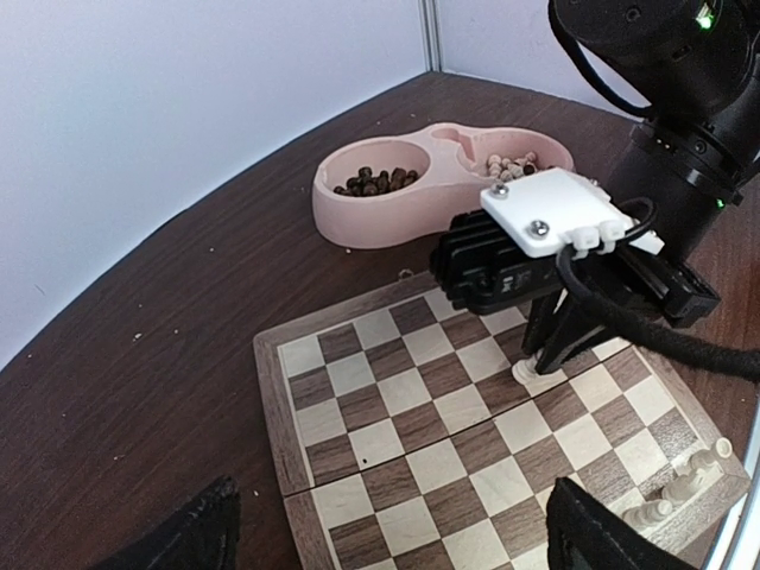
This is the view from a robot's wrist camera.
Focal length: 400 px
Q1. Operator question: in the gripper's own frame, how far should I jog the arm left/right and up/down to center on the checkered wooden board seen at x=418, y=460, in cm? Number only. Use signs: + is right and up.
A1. (+1.5, -10.4)

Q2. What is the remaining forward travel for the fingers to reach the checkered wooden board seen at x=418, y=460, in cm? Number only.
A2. 11.1

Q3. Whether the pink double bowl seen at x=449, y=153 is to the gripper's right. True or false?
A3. true

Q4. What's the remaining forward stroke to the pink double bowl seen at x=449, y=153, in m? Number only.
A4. 0.382

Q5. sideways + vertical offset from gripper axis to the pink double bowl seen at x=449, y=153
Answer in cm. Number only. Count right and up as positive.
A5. (+5.8, +5.9)

